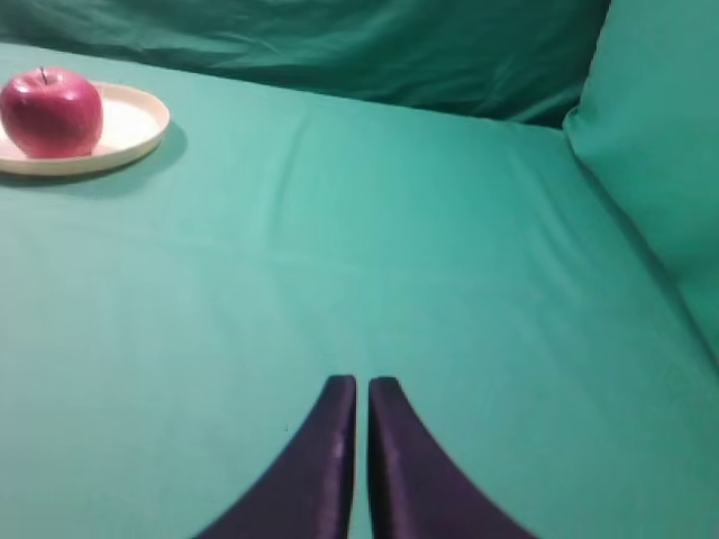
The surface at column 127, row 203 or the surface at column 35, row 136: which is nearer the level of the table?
surface at column 127, row 203
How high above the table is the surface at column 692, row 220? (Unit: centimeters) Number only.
5.6
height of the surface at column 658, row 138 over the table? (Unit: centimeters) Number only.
8.2
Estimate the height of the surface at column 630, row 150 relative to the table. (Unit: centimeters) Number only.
5.6
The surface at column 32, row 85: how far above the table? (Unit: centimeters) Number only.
7.1
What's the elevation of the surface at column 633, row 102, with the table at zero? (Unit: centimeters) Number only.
8.8
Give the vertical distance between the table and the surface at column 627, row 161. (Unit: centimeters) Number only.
4.7
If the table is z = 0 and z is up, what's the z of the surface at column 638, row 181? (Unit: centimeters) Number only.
4.3
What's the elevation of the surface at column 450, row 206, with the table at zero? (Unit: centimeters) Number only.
0.0
